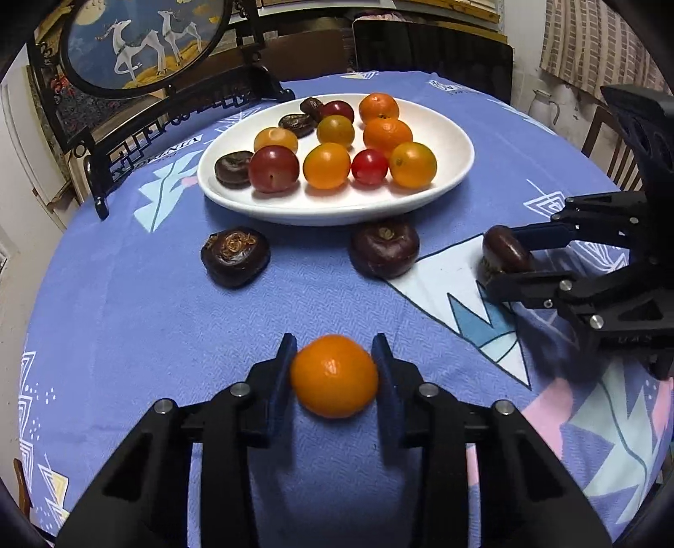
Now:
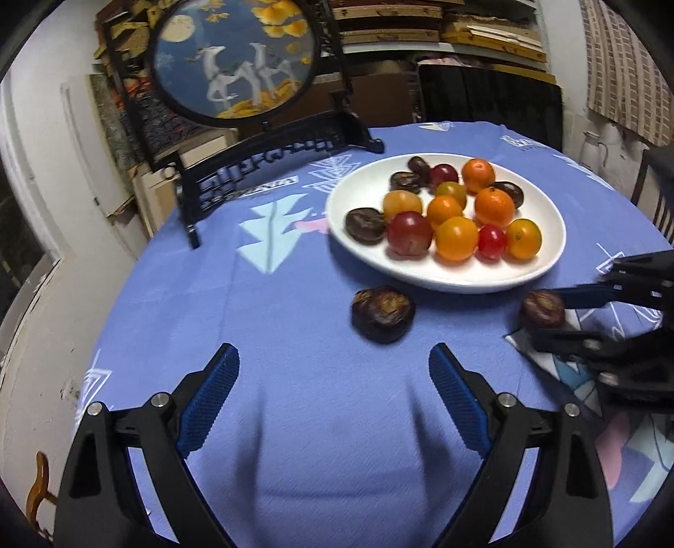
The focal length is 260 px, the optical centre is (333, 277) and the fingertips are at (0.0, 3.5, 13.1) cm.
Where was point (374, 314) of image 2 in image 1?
[216, 256]
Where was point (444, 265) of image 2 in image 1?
[315, 197]
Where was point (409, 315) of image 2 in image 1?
[257, 255]
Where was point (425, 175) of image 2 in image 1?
[316, 114]
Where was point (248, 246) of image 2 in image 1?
[142, 208]
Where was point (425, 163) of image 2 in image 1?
[319, 103]
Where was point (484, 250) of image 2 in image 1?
[359, 176]
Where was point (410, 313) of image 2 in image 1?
[260, 253]
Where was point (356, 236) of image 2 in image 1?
[223, 181]
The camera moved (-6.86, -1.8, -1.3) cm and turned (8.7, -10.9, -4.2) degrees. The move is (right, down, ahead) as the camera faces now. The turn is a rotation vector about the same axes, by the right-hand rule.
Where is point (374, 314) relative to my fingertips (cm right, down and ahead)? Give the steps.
Same point in image 1: (216, 256)
Lens distortion: too large to triangulate
Depth by eye ≈ 16.8 cm
Right of the camera = (x − centre x) × depth / focal length = (374 − 333) × 16.8 / 260 = 2.6 cm
Down from the camera = (y − centre y) × depth / focal length = (314 − 277) × 16.8 / 260 = 2.4 cm
From the fingertips = (right, down, depth) − fingertips = (2.6, 2.4, 16.8) − (0.0, 3.5, 13.1) = (2.6, -1.1, 3.7) cm
Would closing now pinch that exact spot? no
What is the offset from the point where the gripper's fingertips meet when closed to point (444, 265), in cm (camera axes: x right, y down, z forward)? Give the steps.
Same point in image 1: (315, 197)
Lens distortion: too large to triangulate
Depth by eye ≈ 20.4 cm
Right of the camera ≈ 9.3 cm
Down from the camera ≈ -1.0 cm
From the fingertips = (right, down, depth) − fingertips = (9.3, -1.0, 20.4) − (0.0, 3.5, 13.1) = (9.3, -4.5, 7.3) cm
Would closing now pinch that exact spot? no
